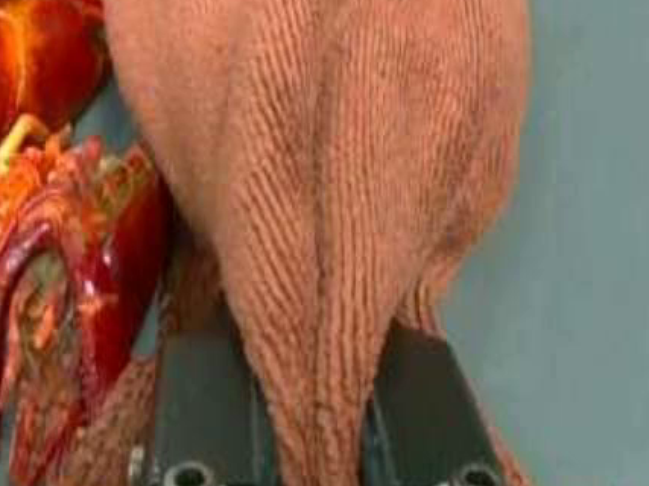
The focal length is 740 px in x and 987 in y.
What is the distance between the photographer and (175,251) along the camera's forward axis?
0.478ft

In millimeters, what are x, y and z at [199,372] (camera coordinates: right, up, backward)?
(-19, -15, -110)

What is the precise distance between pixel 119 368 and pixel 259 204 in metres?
0.036

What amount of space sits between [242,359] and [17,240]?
0.160 feet

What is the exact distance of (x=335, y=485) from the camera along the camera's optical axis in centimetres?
10.3

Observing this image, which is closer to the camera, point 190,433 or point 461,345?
point 190,433

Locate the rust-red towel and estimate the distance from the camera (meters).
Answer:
(329, 50), 0.129 meters

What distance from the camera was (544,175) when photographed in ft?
0.563

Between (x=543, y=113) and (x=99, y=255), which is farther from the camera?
(x=543, y=113)

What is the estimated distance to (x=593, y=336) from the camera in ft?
0.489

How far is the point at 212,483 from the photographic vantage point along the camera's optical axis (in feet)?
0.290

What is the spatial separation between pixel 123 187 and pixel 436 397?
67mm

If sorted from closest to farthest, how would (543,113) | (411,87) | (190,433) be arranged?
(190,433), (411,87), (543,113)

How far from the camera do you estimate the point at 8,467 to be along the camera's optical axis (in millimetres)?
124

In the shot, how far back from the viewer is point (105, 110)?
0.575 feet

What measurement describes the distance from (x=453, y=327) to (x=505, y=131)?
0.099 feet

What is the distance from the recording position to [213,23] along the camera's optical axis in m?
0.131

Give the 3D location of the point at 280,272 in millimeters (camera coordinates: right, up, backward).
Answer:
(-7, -4, -113)
